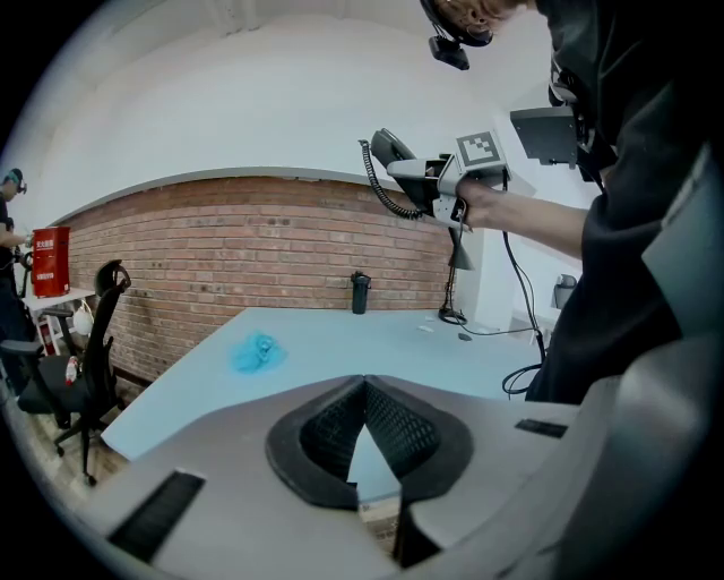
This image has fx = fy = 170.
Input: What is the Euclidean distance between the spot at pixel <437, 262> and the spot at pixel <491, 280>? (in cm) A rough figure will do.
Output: 35 cm.
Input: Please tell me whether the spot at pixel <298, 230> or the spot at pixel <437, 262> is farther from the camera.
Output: The spot at pixel <437, 262>.
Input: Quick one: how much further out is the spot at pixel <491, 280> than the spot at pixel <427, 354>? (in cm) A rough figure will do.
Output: 38 cm.
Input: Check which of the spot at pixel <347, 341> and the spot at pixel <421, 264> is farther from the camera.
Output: The spot at pixel <421, 264>.
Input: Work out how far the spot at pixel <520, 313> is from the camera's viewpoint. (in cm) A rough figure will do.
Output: 110 cm.
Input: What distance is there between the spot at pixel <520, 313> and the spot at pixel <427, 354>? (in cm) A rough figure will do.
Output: 126 cm.
